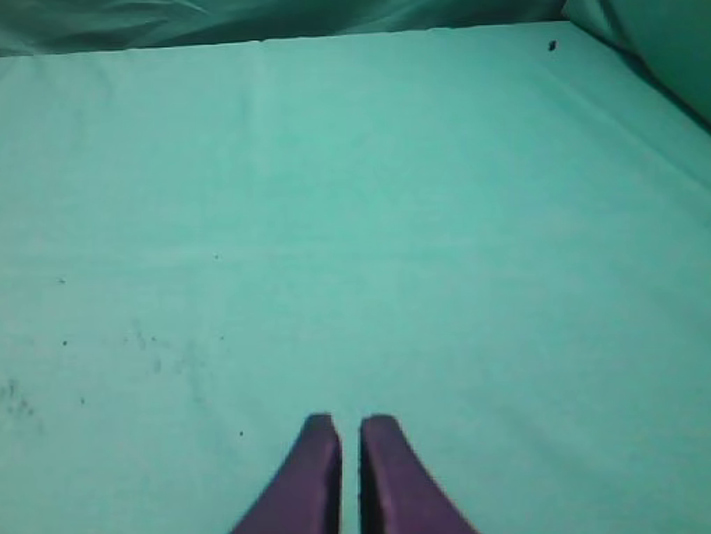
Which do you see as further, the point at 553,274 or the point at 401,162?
the point at 401,162

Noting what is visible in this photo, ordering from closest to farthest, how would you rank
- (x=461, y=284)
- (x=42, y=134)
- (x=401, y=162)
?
(x=461, y=284) < (x=401, y=162) < (x=42, y=134)

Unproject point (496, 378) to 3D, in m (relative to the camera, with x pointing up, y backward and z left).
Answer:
(-0.051, -0.317, -0.065)

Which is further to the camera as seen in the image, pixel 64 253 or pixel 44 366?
pixel 64 253

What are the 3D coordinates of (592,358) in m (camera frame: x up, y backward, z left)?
(-0.043, -0.323, -0.111)

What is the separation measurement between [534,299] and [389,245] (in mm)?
90

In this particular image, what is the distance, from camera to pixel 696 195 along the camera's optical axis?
41.9 cm

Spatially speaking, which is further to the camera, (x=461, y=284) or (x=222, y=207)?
(x=222, y=207)

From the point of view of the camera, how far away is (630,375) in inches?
12.36

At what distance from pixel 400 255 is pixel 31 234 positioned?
0.23m

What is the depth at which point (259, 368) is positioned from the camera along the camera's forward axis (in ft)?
1.08

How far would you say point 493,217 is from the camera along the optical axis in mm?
416

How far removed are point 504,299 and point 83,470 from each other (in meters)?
0.21

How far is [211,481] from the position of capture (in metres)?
0.28

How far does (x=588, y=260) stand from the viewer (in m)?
0.38

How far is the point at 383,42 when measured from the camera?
645 mm

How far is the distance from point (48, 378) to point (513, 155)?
31.9cm

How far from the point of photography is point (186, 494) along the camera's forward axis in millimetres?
277

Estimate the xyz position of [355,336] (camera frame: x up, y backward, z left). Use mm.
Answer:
(-35, -344, 0)

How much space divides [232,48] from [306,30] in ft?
0.24

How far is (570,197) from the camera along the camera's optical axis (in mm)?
427

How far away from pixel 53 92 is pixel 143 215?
0.775ft

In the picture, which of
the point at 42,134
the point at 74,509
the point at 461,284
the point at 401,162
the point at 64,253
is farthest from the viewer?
the point at 42,134
